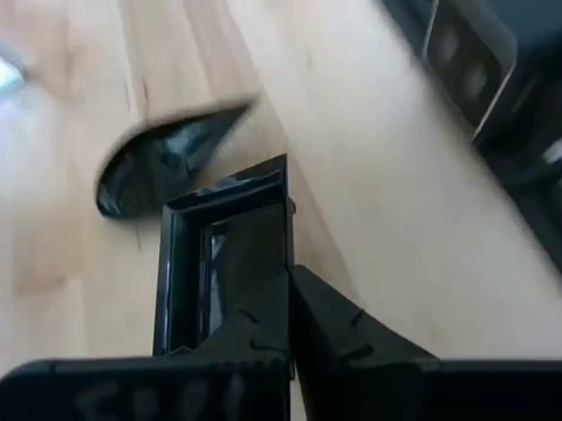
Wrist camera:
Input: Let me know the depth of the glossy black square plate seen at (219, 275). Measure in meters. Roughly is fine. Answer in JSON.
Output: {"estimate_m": 0.14}
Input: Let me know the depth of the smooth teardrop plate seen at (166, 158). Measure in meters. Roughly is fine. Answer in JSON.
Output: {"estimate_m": 0.18}
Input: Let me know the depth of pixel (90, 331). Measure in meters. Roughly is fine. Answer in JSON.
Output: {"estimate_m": 0.17}
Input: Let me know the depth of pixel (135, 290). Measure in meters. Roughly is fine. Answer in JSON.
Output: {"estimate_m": 0.17}
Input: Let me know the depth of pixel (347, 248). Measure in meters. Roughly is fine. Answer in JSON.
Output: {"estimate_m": 0.15}
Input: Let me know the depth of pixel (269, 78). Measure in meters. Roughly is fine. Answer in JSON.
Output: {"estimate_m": 0.19}
